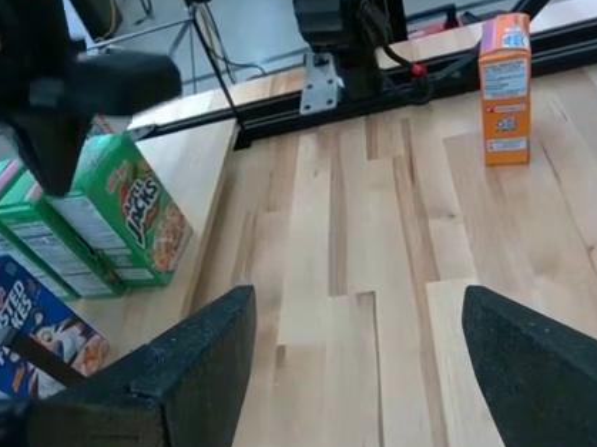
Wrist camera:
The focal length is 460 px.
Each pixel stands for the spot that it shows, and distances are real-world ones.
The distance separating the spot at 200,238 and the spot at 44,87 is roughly 21.7 centimeters.
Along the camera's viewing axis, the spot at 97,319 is 42.3 centimeters out.
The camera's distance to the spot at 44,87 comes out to 27.0 centimeters.
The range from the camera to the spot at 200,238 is 46.1 centimeters.
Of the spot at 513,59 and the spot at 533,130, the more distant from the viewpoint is the spot at 533,130.
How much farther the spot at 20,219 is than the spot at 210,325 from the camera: 28.3 centimeters.
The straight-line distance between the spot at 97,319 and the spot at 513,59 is 43.0 centimeters.
